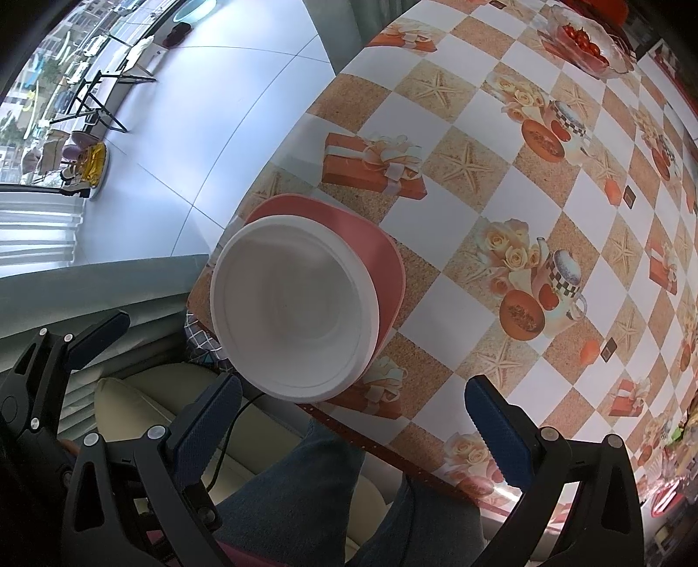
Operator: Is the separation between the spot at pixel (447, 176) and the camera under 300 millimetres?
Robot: Yes.
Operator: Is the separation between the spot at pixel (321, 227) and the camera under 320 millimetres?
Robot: Yes.
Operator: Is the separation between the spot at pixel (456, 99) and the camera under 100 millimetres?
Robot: No.
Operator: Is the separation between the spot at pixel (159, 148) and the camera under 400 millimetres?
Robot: No.
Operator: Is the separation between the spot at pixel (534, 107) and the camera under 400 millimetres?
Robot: Yes.
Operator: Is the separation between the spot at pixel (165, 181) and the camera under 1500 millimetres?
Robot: Yes.
